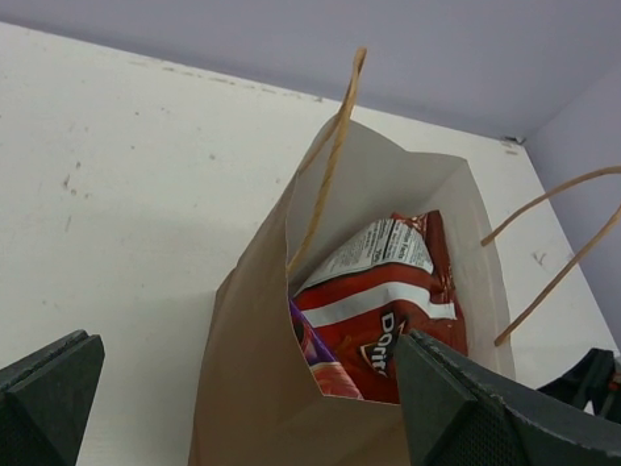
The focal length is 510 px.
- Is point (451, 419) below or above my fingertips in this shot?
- below
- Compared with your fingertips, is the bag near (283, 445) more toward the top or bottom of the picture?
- bottom
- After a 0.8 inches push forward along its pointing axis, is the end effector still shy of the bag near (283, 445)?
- yes
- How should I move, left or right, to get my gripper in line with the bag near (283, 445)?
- right
